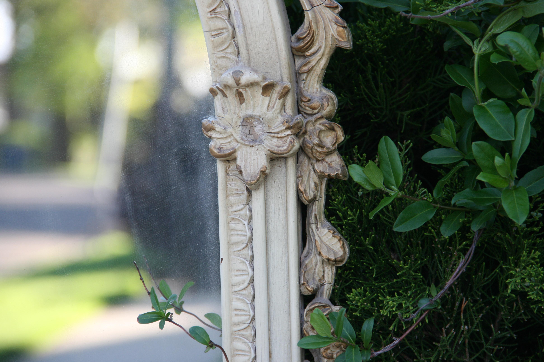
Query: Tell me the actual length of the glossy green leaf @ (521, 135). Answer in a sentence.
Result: The span of the glossy green leaf @ (521, 135) along its longest direction is 5.1 cm.
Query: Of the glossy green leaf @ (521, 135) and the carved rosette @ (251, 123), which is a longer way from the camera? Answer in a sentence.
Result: Between the glossy green leaf @ (521, 135) and the carved rosette @ (251, 123), the one lying at greater depth is the carved rosette.
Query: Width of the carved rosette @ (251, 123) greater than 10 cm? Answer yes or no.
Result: No
